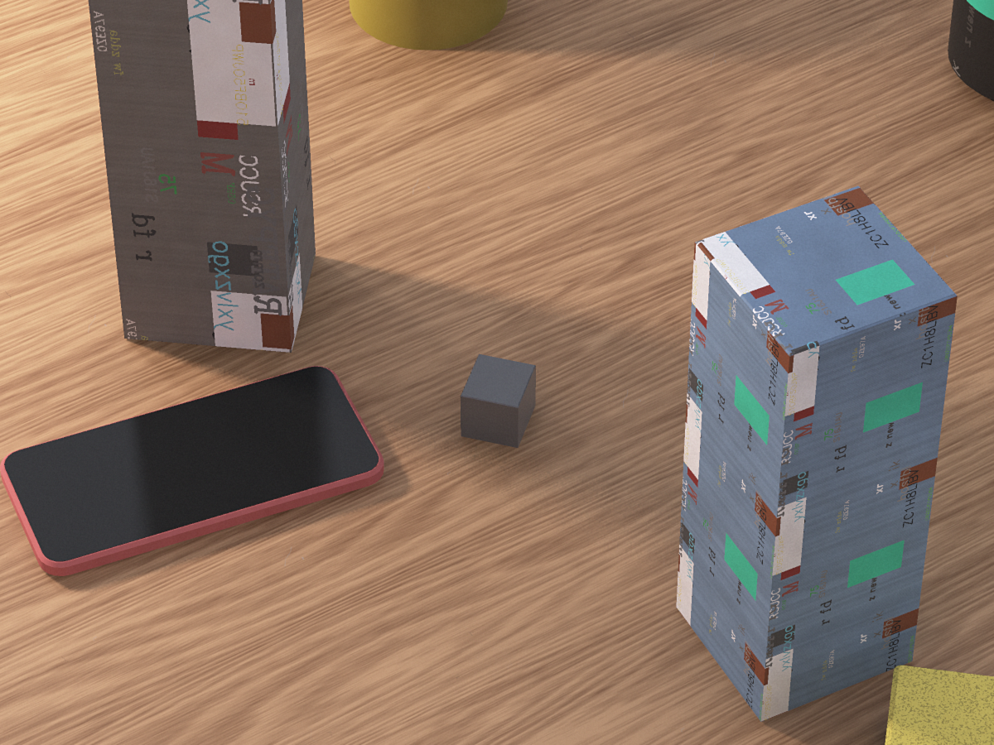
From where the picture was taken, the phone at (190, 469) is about one hundred forty-three centimetres away.
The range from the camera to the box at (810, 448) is one hundred twenty-four centimetres.
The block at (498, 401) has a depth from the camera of one hundred forty-four centimetres.
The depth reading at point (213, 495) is one hundred forty-two centimetres.
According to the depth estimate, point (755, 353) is one hundred twenty-three centimetres from the camera.
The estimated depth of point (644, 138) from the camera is one hundred sixty centimetres.
